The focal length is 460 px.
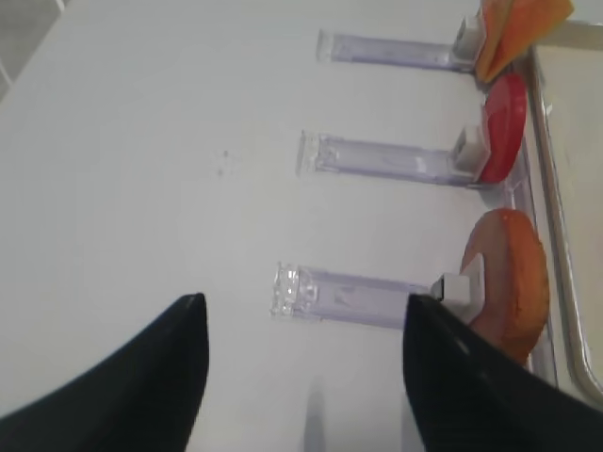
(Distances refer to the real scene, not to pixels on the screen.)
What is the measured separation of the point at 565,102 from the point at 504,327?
28.3 centimetres

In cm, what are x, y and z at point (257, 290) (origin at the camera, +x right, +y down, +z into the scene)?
(-3.2, 6.0, 32.5)

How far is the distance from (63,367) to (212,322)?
3.79 inches

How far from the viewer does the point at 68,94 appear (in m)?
0.42

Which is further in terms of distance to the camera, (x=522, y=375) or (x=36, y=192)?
(x=36, y=192)

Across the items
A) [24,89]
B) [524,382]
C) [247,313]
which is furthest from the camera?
[24,89]

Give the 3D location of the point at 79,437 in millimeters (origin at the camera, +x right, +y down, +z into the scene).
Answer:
(-29, 30, 60)

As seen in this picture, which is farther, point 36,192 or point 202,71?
point 202,71

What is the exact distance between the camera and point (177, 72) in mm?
439

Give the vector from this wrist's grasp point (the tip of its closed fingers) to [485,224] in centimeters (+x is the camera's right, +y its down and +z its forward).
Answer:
(10.9, -1.6, 15.7)

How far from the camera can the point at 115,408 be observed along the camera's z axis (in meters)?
0.07

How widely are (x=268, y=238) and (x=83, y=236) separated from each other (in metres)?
0.14

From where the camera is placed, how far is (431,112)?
0.42 metres

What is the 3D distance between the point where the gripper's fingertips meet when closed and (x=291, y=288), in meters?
0.21

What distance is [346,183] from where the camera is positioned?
37.5 centimetres

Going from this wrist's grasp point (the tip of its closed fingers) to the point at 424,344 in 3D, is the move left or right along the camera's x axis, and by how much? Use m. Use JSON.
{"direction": "right", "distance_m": 0.026}

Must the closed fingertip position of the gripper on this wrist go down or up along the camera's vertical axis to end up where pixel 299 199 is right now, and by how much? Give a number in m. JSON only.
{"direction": "up", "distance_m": 0.033}

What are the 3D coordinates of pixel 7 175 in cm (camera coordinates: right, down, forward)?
(-23.7, -2.4, 37.3)

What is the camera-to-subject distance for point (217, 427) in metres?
0.28

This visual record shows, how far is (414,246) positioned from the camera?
34.5cm

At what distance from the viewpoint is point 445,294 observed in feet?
0.92

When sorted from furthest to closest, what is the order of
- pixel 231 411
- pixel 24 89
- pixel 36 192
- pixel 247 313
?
pixel 24 89 > pixel 36 192 > pixel 247 313 > pixel 231 411

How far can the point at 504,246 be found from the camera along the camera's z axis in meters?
0.25

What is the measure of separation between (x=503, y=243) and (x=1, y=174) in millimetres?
374

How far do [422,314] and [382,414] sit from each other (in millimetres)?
211

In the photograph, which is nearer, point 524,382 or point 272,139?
point 524,382

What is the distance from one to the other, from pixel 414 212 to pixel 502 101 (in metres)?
0.10
